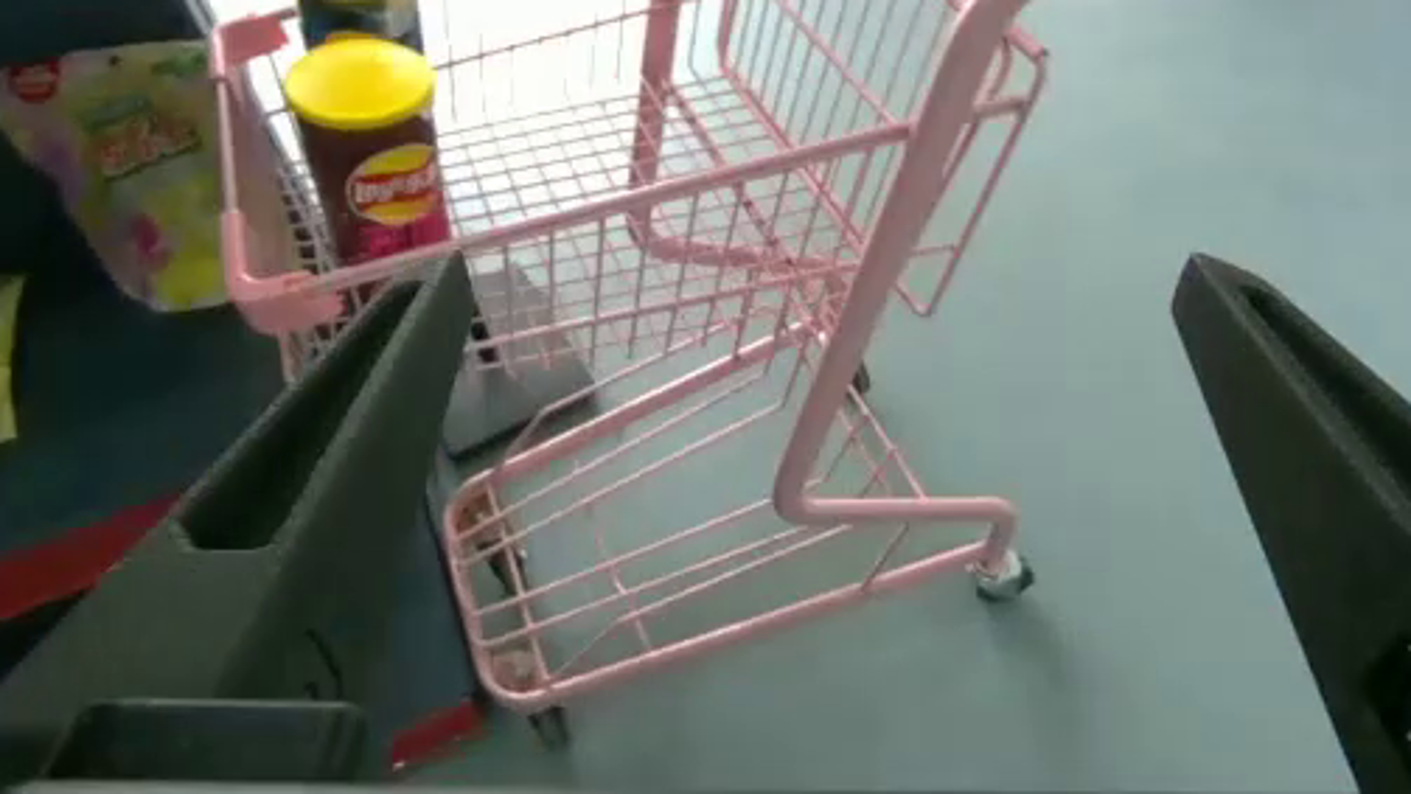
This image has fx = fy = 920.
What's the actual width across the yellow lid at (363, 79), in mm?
67
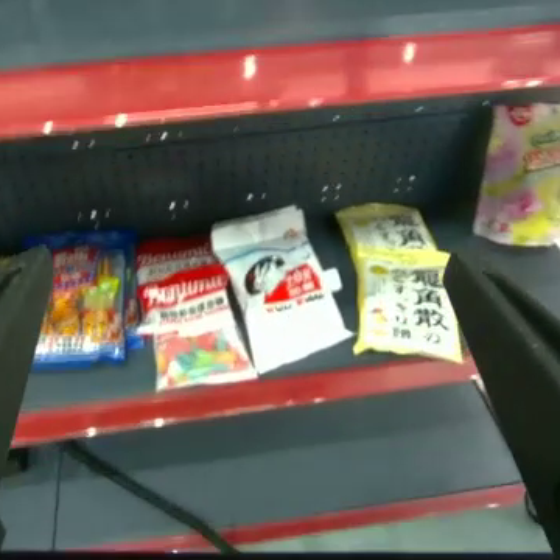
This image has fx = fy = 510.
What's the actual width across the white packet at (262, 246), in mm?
123
